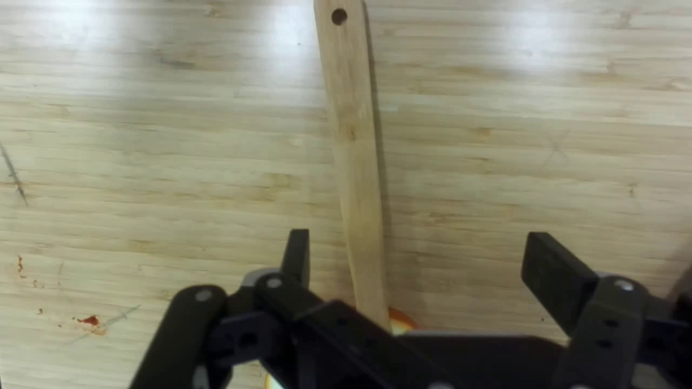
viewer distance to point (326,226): 22.7 cm
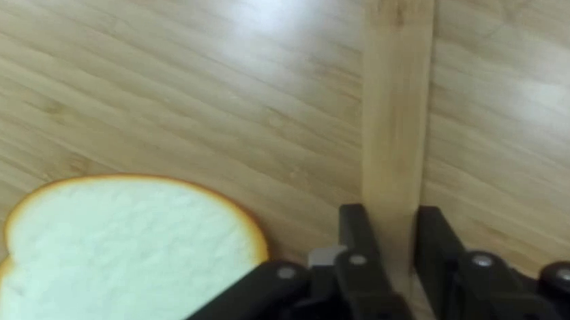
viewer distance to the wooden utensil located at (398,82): 15.6 cm
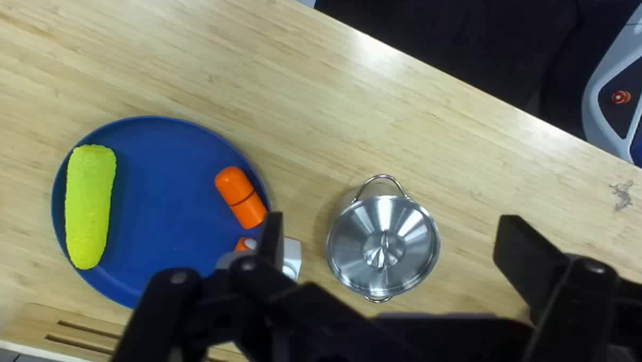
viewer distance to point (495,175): 45.8 cm
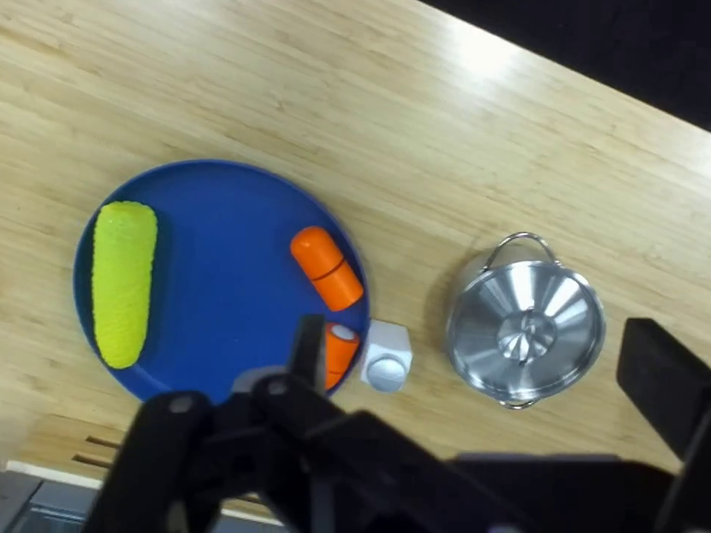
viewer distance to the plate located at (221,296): 47.8 cm
